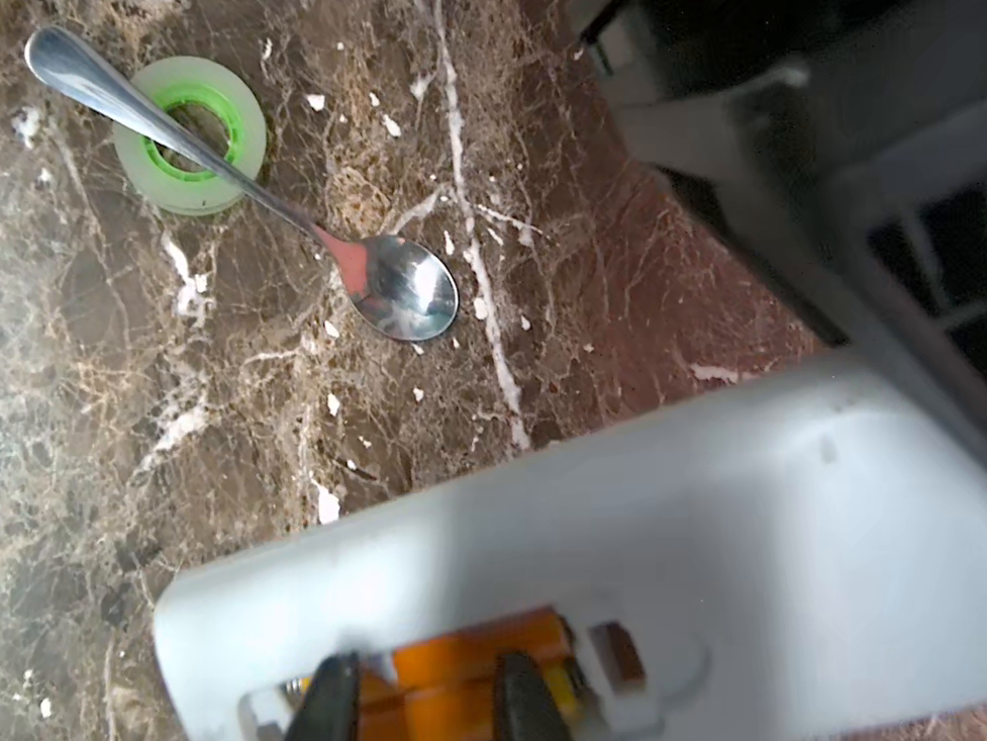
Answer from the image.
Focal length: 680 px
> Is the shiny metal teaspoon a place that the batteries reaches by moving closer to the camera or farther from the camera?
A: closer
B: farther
B
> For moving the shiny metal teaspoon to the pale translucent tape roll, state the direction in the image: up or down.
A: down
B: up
B
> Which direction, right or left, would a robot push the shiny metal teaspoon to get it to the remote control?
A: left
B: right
B
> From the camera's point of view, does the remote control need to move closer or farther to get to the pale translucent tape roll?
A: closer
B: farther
B
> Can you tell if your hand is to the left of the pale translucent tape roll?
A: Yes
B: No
B
